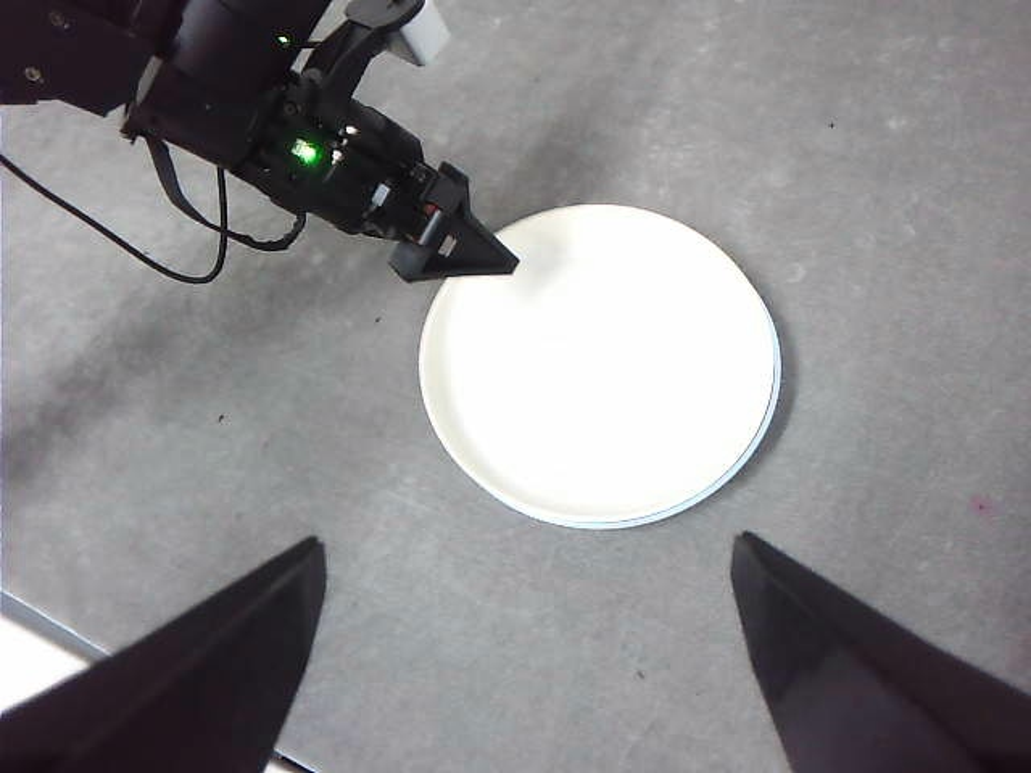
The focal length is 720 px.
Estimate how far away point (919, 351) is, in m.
0.41
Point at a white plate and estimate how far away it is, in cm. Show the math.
Position in the image: (603, 379)
Endpoints: (476, 479), (726, 256)
Size in the image = sqrt((726 - 476)^2 + (479 - 256)^2) = 335 px
Physical size ≈ 20.2 cm
Depth = focal length * physical size / size in the image = 720 * 20.2 / 335 = 43.4 cm
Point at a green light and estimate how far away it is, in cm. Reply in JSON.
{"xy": [302, 152], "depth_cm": 34.0}
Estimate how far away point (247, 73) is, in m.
0.31
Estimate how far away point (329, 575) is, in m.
0.42
